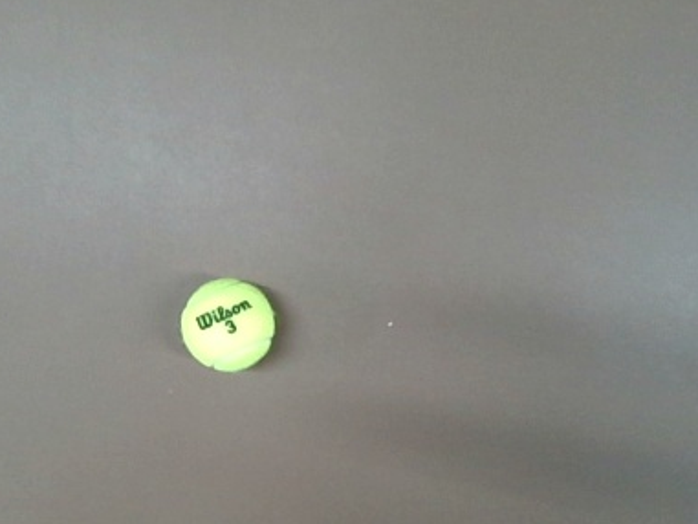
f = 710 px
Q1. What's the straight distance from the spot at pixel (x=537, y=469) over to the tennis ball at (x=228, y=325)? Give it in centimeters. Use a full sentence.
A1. The real-world distance between the spot at pixel (x=537, y=469) and the tennis ball at (x=228, y=325) is approximately 27.2 cm.

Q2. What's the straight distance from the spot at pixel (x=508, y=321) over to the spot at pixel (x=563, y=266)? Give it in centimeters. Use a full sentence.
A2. The real-world distance between the spot at pixel (x=508, y=321) and the spot at pixel (x=563, y=266) is approximately 5.8 cm.

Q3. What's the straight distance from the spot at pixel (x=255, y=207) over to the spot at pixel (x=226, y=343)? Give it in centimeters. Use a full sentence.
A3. The real-world distance between the spot at pixel (x=255, y=207) and the spot at pixel (x=226, y=343) is approximately 11.5 cm.

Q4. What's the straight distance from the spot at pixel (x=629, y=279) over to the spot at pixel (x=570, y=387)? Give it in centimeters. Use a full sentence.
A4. The real-world distance between the spot at pixel (x=629, y=279) and the spot at pixel (x=570, y=387) is approximately 9.3 cm.

